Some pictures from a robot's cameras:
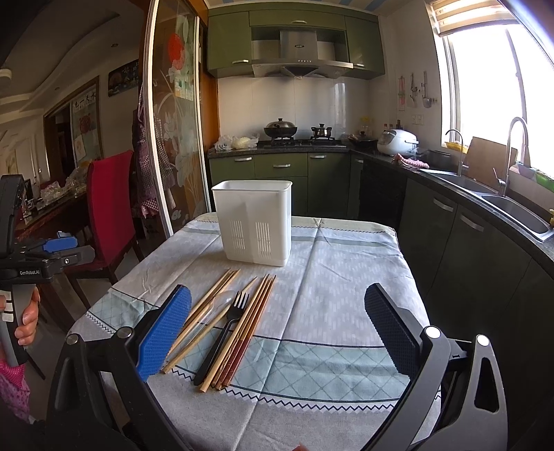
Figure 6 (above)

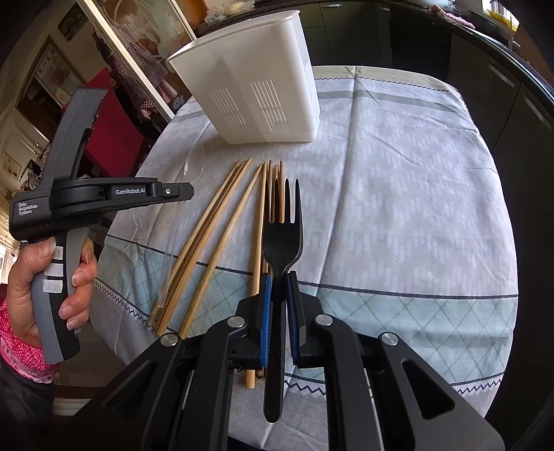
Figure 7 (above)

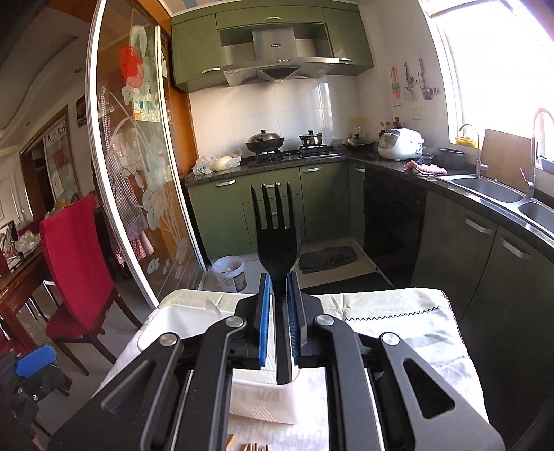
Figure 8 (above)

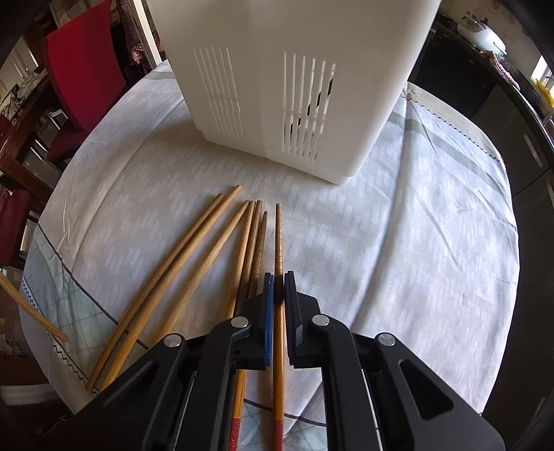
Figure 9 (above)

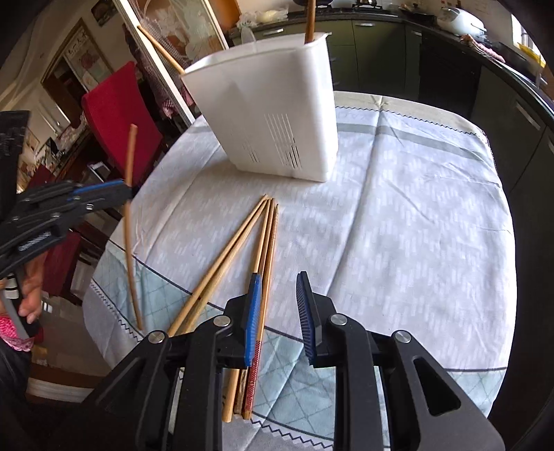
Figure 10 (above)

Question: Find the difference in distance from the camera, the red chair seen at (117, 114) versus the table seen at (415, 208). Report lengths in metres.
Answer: Roughly 0.51 m farther from the camera.

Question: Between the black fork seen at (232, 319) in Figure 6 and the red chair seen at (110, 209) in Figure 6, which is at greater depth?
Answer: The red chair, by depth.

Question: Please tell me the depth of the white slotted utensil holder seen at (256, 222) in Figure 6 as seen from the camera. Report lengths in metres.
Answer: About 0.38 m.

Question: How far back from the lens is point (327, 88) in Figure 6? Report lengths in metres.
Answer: The camera is 1.94 m from point (327, 88) in Figure 6.

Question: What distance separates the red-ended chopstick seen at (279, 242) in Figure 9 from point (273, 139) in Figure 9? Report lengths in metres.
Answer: My estimate is 0.07 m.

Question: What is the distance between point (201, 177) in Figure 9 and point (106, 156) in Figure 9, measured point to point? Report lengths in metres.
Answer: Roughly 0.14 m in a straight line.

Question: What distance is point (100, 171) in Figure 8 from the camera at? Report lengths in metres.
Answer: 0.58 m.

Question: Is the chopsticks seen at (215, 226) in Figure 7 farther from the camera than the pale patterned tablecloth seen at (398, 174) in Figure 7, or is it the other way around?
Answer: I think the chopsticks.

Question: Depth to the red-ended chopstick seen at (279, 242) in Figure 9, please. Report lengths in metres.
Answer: Roughly 0.14 m.

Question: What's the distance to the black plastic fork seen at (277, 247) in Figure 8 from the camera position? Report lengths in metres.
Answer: I'd say 0.13 m.

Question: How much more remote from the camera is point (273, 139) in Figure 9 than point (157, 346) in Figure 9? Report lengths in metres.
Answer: My estimate is 0.07 m.

